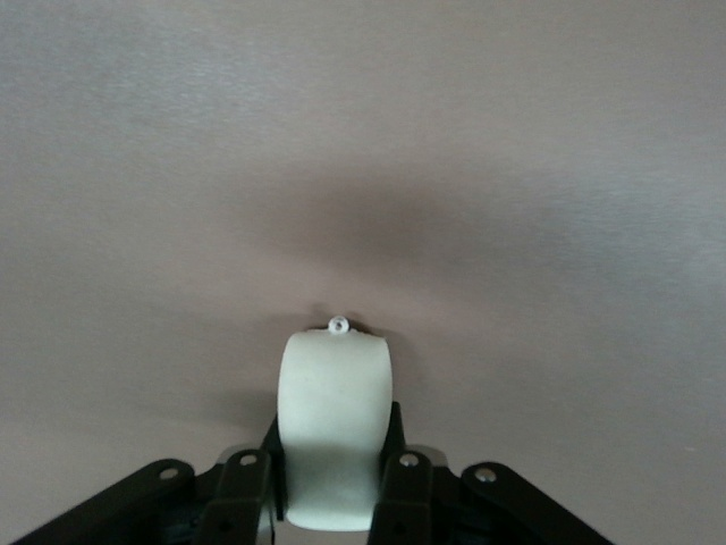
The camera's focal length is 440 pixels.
true distance the bun located at (335, 420) to the spot at (573, 193): 10.5 cm.
lens-to-bun located at (335, 420) distance: 12.8 cm.
range to the spot at (112, 523): 9.4 cm.
distance the spot at (621, 199) to the spot at (112, 523): 16.8 cm.
depth of the spot at (90, 323): 15.2 cm.
measured depth of the spot at (621, 199): 14.4 cm.
3D dist the spot at (397, 141) to the spot at (537, 472): 13.8 cm.
depth at the spot at (573, 193): 14.3 cm.
